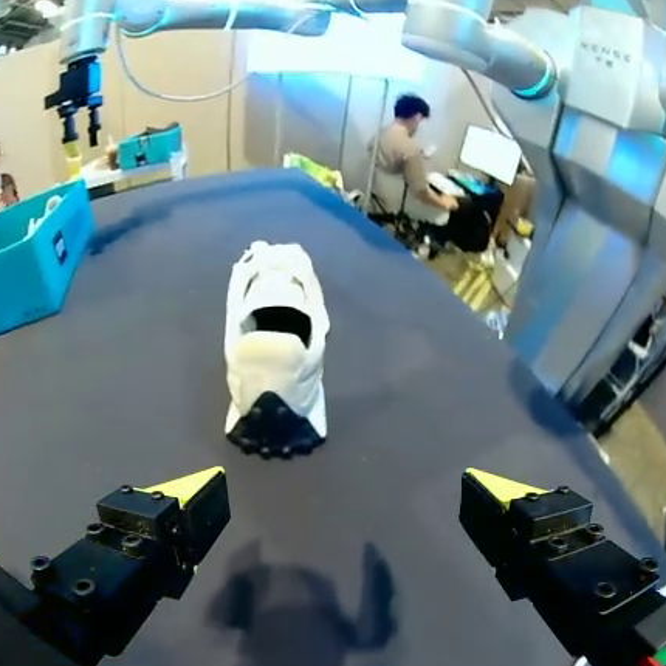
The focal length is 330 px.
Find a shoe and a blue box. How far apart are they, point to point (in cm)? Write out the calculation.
Shoe: at (293, 384), depth ≈ 23.6 cm
Blue box: at (141, 149), depth ≈ 119.1 cm
Difference in the image plane ≈ 145.3 cm
Depth difference = 119.1 - 23.6 = 95.5 cm
Total distance = sqrt(difference in the image plane^2 + depth difference^2) = sqrt(145.3^2 + 95.5^2) = 173.9 cm
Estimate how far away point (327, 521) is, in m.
0.244
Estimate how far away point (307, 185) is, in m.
0.867
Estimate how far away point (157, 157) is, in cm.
125.8
